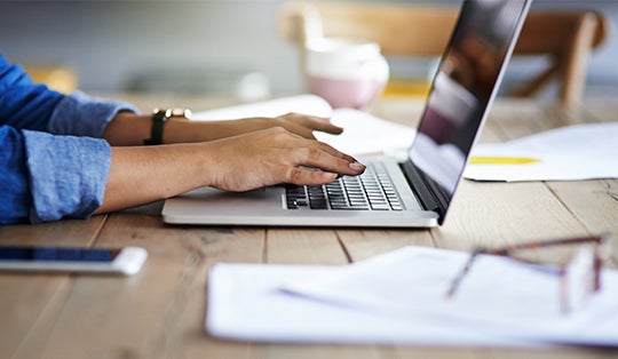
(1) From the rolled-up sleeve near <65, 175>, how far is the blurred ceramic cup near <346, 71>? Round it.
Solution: 66 centimeters
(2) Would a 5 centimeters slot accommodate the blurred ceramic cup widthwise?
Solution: nope
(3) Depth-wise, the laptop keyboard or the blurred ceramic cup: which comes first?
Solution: the laptop keyboard
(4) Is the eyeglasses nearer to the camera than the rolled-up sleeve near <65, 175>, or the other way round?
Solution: the eyeglasses
